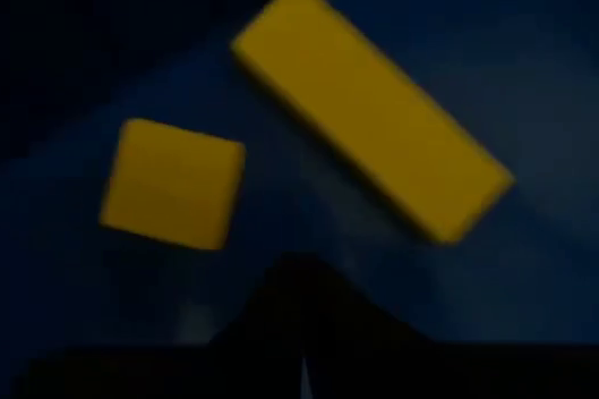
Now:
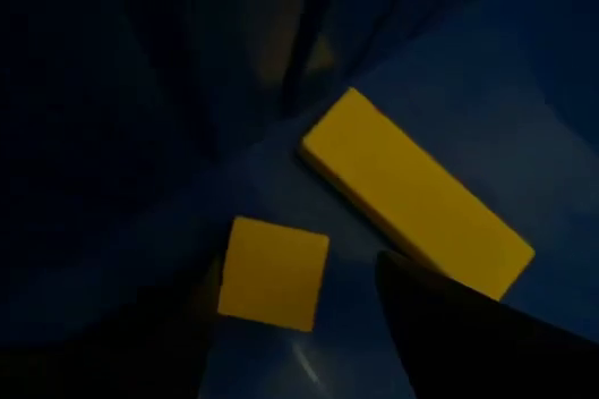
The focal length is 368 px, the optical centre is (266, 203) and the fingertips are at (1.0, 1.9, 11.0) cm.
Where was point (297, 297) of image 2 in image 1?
[198, 210]
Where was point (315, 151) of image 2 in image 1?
[249, 53]
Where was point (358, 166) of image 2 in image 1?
[299, 72]
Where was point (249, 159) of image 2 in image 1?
[182, 69]
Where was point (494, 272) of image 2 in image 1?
[455, 201]
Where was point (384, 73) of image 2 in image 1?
out of view
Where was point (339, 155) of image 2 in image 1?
[277, 60]
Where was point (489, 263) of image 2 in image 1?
[454, 188]
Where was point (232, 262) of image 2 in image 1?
[122, 168]
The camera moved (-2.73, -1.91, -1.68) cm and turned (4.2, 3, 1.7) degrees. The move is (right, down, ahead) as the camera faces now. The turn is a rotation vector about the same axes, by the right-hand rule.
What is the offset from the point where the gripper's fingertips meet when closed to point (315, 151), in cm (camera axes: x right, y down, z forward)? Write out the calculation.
Same point in image 1: (249, 53)
Lens distortion: small
Corrected for the turn = (249, 53) rotated by (-4.2, -3, -1.7) degrees = (226, 84)
Disparity in x = 226 - 315 = -89 px
Pixels from centre = 226 - 266 = -40 px
Depth = (focal length × move right - pixels from centre × move ahead) / disparity = (368 × (-2.73) - (-40) × (-1.68)) / (-89) = (-1004.64 - 67.2) / (-89) = -1071.84 / (-89) = 12.0 cm
Right of the camera = (x - centre x) × depth / focal length = (315 - 266) × 12.0 / 368 = 1.6 cm
Down from the camera = (y - centre y) × depth / focal length = (151 - 203) × 12.0 / 368 = -1.7 cm
From the fingertips = (right, down, depth) - fingertips = (1.6, -1.7, 12.0) - (1.0, 1.9, 11.0) = (0.6, -3.6, 1.0) cm
Would the fingertips close on that exact spot? no
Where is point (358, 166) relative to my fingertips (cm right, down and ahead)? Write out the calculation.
Same point in image 1: (299, 72)
Lens distortion: small
Corrected for the turn = (299, 72) rotated by (-4.2, -3, -1.7) degrees = (276, 101)
Disparity in x = 276 - 358 = -82 px
Pixels from centre = 276 - 266 = 10 px
Depth = (focal length × move right - pixels from centre × move ahead) / disparity = (368 × (-2.73) - 10 × (-1.68)) / (-82) = (-1004.64 - (-16.8)) / (-82) = -987.84 / (-82) = 12.0 cm
Right of the camera = (x - centre x) × depth / focal length = (358 - 266) × 12.0 / 368 = 3.0 cm
Down from the camera = (y - centre y) × depth / focal length = (166 - 203) × 12.0 / 368 = -1.2 cm
From the fingertips = (right, down, depth) - fingertips = (3.0, -1.2, 12.0) - (1.0, 1.9, 11.0) = (2.0, -3.1, 1.0) cm
Would the fingertips close on that exact spot? no
